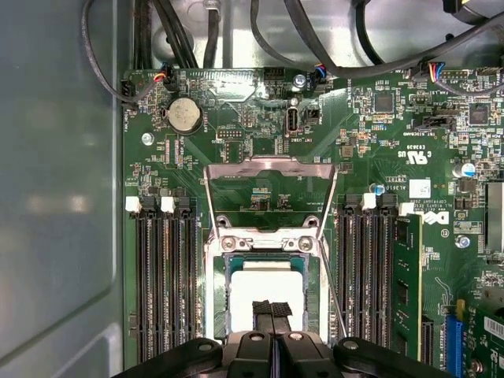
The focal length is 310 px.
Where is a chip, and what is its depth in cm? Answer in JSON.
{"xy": [478, 110], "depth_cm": 18.9}
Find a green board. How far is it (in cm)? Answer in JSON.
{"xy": [363, 129], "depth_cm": 19.1}
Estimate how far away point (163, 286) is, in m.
0.193
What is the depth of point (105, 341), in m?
0.185
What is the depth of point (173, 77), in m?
0.184
